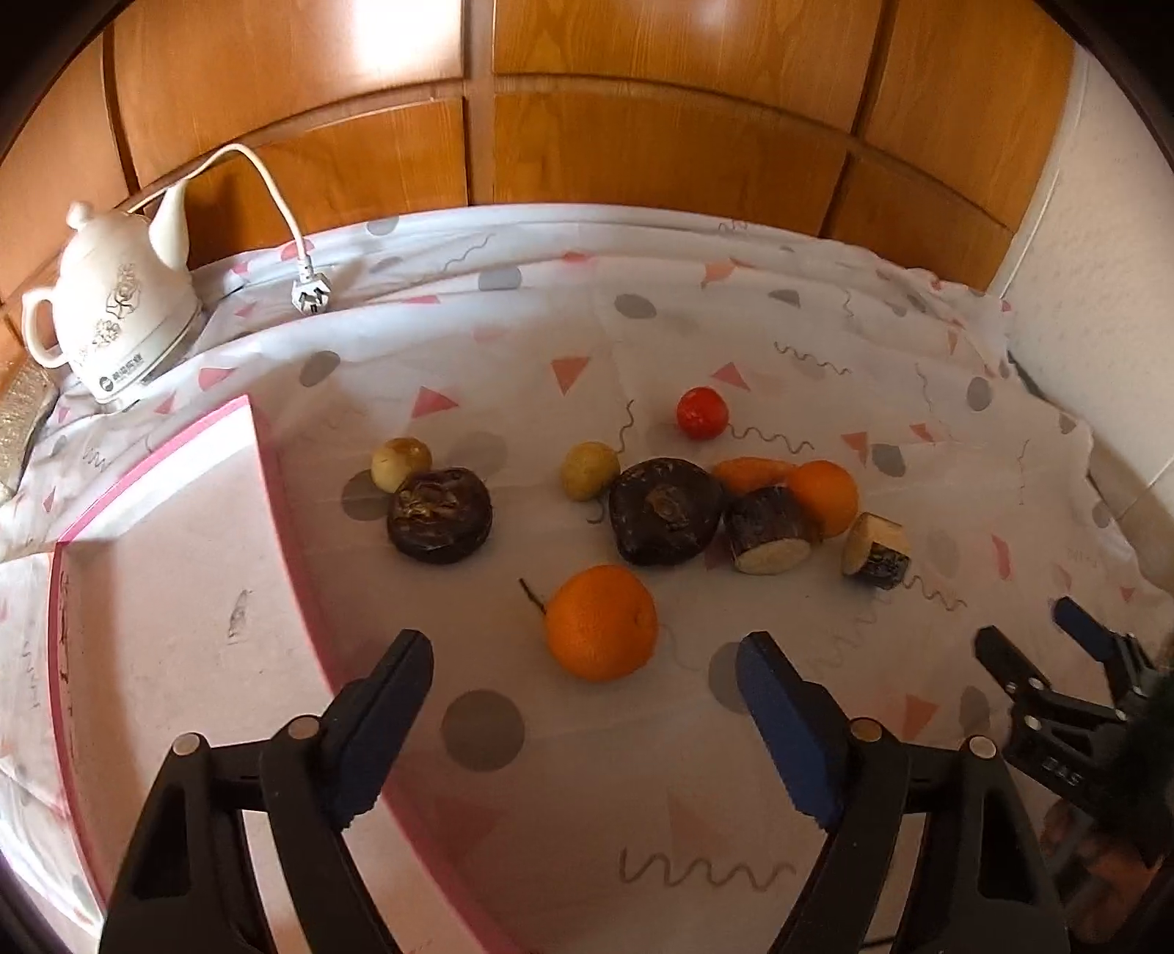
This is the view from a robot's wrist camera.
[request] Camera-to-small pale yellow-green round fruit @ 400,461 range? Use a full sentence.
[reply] From the viewpoint of this photo, the small pale yellow-green round fruit @ 400,461 is 185mm away.
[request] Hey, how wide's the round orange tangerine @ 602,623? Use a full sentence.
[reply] Side to side, the width of the round orange tangerine @ 602,623 is about 41mm.
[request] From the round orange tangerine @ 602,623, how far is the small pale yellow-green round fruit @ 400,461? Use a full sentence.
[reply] A straight line from the round orange tangerine @ 602,623 to the small pale yellow-green round fruit @ 400,461 would be 112mm long.
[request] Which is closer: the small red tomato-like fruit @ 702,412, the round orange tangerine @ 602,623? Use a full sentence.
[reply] Looking at the small red tomato-like fruit @ 702,412 and the round orange tangerine @ 602,623, the camera sits closer to the round orange tangerine.
